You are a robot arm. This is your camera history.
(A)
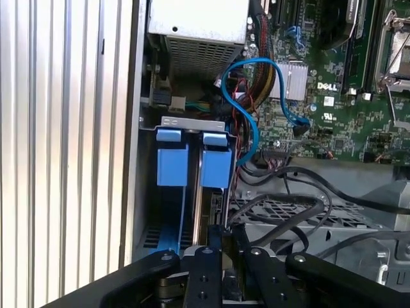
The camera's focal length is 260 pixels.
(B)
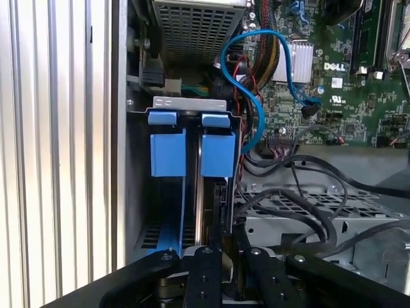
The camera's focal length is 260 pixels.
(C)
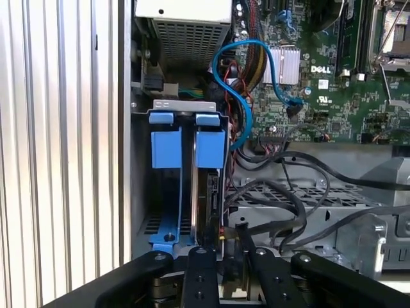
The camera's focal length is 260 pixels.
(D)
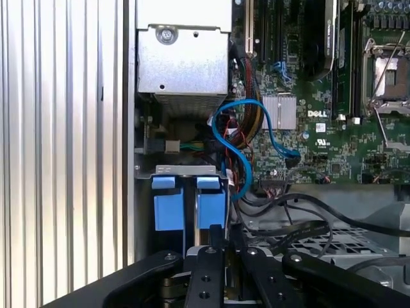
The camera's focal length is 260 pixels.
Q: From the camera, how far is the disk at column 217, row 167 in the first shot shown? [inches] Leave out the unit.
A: 7.1
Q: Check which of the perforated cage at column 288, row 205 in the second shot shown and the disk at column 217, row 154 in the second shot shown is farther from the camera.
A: perforated cage
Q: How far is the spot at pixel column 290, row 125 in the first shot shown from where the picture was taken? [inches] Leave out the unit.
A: 12.7
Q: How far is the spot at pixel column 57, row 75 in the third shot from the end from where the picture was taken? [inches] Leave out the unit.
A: 11.2
